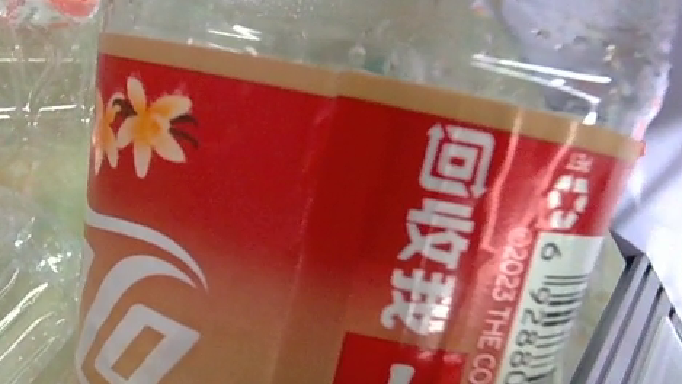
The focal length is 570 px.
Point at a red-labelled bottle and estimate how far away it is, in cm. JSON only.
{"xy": [349, 304], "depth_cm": 5.2}
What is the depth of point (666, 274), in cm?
64.0
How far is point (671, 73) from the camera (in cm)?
55.5
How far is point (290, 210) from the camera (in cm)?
5.2
